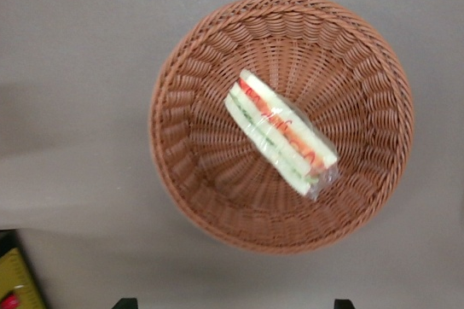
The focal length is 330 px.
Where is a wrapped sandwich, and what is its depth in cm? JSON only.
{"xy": [280, 131], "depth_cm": 32.3}
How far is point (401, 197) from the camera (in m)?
0.454
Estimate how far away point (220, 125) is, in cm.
40.1
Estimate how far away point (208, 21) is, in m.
0.315
